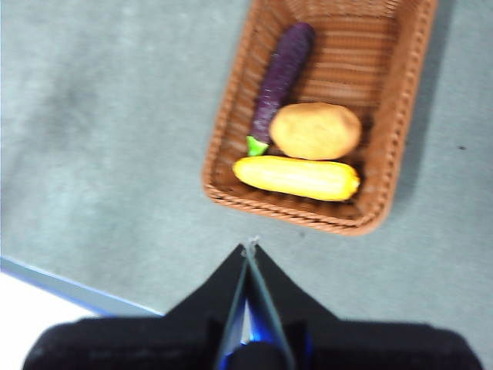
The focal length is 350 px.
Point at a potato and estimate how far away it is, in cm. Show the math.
Position in the image: (316, 131)
Edge pixels: (269, 131), (361, 131)
Span in pixels = 361 - 269 = 92 px
Physical span ~ 9.3 cm
Depth = focal length * physical span / span in pixels = 350 * 9.3 / 92 = 35.4 cm
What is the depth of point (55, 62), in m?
0.569
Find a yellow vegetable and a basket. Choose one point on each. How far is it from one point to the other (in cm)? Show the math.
Yellow vegetable: at (296, 177), depth ~ 35.0 cm
Basket: at (393, 147), depth ~ 31.9 cm
Gap in the image plane ~ 8.8 cm
Depth gap = 35.0 - 31.9 = 3.1 cm
Total distance = sqrt(gap in the image plane**2 + depth gap**2) = sqrt(8.8**2 + 3.1**2) = 9.3 cm
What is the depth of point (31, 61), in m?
0.589
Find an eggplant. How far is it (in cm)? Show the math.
Position in the image: (279, 69)
Edge pixels: (253, 137), (305, 23)
Span in pixels = sqrt((305 - 253)**2 + (137 - 23)**2) = 125 px
Physical span ~ 13.9 cm
Depth = focal length * physical span / span in pixels = 350 * 13.9 / 125 = 38.9 cm
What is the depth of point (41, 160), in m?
0.533
